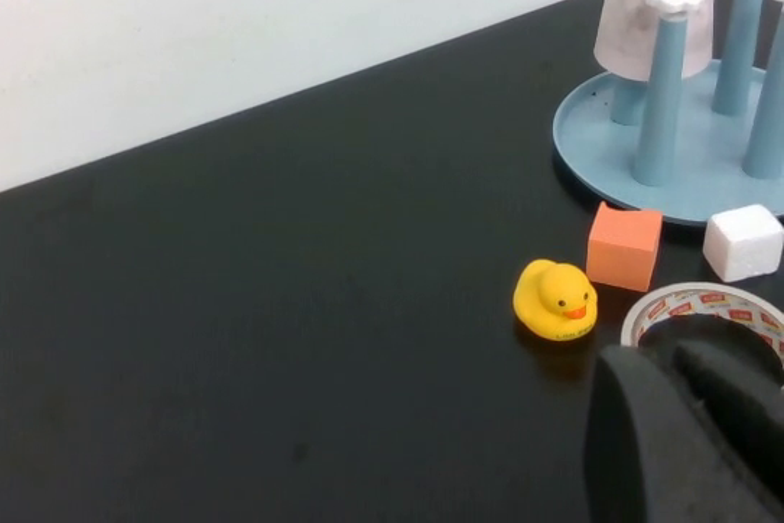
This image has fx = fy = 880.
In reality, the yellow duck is 47 millimetres wide.
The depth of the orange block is 529 millimetres.
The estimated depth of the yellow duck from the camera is 498 millimetres.
